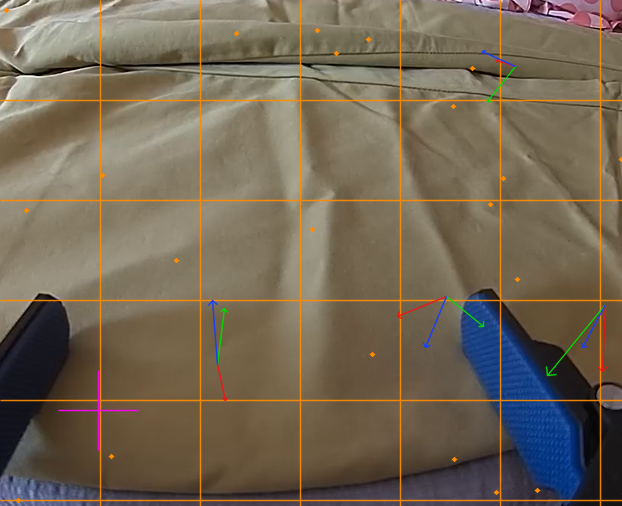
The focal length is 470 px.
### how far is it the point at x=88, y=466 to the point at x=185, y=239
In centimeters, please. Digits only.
7.3

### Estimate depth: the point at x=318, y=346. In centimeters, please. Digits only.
11.1

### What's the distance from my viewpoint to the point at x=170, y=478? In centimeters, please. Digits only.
8.3

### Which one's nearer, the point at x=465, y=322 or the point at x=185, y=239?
point at x=465, y=322

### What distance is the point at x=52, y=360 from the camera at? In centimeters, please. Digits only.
9.4

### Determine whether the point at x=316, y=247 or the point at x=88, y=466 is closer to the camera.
point at x=88, y=466

